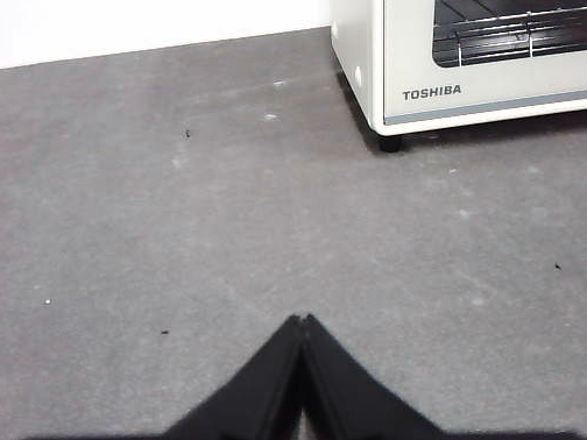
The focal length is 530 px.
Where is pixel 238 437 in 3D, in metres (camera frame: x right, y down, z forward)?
(-0.008, 0.032, 0.077)

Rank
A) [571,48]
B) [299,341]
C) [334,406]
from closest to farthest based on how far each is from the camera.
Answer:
1. [334,406]
2. [299,341]
3. [571,48]

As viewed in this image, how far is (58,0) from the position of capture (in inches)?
24.68

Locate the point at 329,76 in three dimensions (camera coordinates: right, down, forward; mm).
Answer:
(37, -148, 546)

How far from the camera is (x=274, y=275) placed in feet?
1.002

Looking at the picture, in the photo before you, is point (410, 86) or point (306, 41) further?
point (306, 41)

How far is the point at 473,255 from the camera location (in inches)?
11.88

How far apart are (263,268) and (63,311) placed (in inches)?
4.46

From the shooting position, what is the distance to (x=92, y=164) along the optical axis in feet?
1.426

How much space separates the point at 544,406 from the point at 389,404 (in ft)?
0.552

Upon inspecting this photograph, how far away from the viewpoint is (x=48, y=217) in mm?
377

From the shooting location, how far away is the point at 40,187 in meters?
0.412

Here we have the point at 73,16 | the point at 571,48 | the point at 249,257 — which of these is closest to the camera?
the point at 249,257

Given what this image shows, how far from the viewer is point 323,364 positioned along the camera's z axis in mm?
101

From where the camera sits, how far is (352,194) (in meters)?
0.365

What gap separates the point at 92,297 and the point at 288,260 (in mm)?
114

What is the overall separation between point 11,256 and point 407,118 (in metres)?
0.281

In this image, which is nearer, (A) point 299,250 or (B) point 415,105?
(A) point 299,250

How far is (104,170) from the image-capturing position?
0.425 metres

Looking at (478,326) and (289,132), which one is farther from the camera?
(289,132)

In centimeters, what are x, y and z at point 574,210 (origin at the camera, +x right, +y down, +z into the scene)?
(17.4, -0.6, 32.7)

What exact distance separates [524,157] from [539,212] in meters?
0.068

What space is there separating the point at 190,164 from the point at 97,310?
0.522 ft
